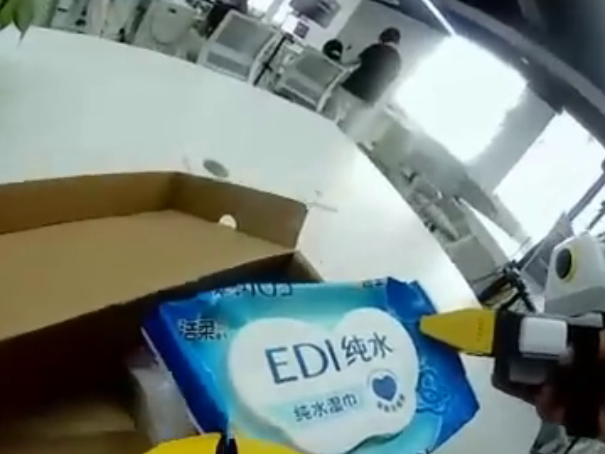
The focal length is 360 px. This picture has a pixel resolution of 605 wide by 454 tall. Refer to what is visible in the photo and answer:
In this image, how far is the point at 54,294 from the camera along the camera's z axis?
5.57 inches

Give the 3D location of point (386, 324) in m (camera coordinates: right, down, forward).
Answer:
(0.050, 0.054, 0.194)

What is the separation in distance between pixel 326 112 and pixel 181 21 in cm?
163.4

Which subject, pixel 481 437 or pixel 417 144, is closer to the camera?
pixel 481 437

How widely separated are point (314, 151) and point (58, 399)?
76.1 cm

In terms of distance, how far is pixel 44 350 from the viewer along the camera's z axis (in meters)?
0.127

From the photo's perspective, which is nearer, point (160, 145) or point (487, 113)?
point (160, 145)

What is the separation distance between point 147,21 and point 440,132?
3.798 metres

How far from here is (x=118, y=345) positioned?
0.176 metres

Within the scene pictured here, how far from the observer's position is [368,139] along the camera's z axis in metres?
4.724

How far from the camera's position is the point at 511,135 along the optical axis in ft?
12.814

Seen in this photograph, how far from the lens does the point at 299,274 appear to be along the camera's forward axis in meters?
0.272

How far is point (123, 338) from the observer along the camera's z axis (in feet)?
0.575

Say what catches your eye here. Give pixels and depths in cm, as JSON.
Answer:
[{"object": "open brown cardboard shoe box", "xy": [10, 287], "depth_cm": 13.5}, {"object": "broad white tabletop", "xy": [95, 102], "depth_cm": 45.8}]

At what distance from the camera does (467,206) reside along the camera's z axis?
2224mm

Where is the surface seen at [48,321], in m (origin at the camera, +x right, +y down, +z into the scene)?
(-0.109, 0.039, 0.120)

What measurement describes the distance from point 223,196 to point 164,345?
0.675 ft
